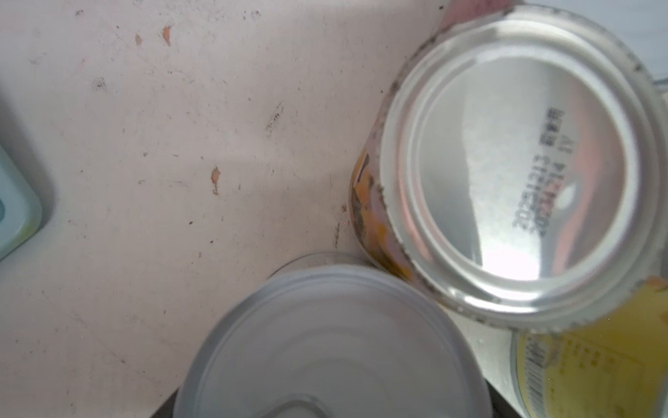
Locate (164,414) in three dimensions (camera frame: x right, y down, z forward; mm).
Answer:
(-41, 46, 80)

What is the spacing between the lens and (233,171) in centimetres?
14.2

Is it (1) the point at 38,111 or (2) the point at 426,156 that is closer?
(2) the point at 426,156

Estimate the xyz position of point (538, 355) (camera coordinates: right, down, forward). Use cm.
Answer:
(7.8, 5.2, 12.7)

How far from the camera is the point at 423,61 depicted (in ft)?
0.229

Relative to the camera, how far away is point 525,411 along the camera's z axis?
0.463 ft

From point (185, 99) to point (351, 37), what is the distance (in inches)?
3.03

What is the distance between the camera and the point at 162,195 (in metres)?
0.140

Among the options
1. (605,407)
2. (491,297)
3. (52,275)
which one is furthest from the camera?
(52,275)

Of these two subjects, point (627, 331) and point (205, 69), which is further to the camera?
point (205, 69)

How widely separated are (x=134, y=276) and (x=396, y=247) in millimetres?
120

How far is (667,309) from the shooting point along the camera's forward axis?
9.4 centimetres

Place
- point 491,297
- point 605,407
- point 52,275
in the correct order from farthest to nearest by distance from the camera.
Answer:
point 52,275
point 605,407
point 491,297

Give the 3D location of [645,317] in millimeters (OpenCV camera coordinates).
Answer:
(91, 29, 97)

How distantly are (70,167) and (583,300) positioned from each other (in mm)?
181

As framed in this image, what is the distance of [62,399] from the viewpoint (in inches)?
5.27

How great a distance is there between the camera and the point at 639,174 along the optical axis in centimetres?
7.1

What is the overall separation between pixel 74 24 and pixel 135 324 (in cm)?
12.3

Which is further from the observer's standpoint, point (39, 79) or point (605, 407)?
point (39, 79)

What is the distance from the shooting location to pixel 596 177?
71 millimetres

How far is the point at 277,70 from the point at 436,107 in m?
0.095

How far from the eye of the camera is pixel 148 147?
0.463 ft

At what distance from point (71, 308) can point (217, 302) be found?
6.0 cm
